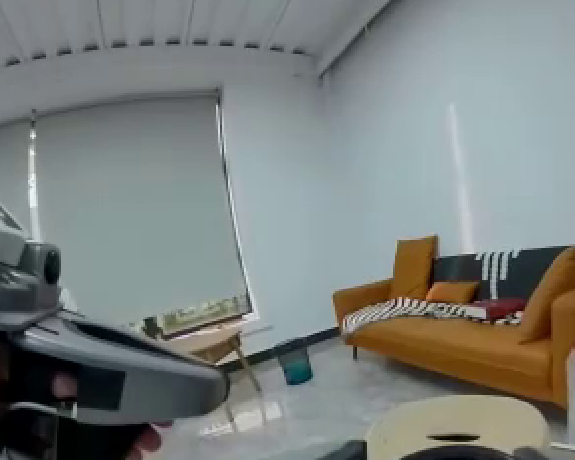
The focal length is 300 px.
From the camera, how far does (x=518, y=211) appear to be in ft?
4.324

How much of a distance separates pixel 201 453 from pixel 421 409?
1.589 meters

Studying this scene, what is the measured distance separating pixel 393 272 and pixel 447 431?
2.073 metres

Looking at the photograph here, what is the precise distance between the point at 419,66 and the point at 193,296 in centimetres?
267.4

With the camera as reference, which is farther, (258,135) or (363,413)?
(258,135)

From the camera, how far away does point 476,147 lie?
1573 millimetres

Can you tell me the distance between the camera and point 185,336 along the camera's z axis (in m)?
2.870

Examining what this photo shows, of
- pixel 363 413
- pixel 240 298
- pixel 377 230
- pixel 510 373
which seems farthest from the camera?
pixel 240 298

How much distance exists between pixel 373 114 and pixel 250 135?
1207mm

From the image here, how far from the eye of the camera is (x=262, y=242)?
3039 mm

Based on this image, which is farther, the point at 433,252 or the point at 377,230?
the point at 377,230

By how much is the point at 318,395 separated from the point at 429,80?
2258 millimetres

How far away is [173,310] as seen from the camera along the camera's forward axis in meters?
2.882

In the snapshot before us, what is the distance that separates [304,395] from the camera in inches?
70.49

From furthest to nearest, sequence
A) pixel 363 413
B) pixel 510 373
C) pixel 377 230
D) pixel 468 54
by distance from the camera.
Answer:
pixel 377 230 → pixel 468 54 → pixel 363 413 → pixel 510 373

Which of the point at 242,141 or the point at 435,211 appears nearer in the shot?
the point at 435,211

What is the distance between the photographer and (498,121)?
4.638 ft

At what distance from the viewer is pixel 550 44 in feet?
3.505

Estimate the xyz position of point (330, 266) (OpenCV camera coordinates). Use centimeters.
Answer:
(42.1, 36.9, 312.8)

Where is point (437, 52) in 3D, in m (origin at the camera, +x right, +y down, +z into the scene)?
(0.889, -1.282, 1.832)

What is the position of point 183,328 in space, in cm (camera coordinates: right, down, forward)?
(-99.7, 84.8, 287.5)

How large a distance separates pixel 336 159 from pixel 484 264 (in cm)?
207.7

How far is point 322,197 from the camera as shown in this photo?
10.505 feet
